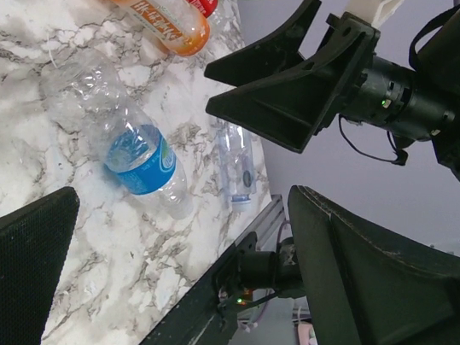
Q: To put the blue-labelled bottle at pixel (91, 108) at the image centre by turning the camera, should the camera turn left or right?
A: left
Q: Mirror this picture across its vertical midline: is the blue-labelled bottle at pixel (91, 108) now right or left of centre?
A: right
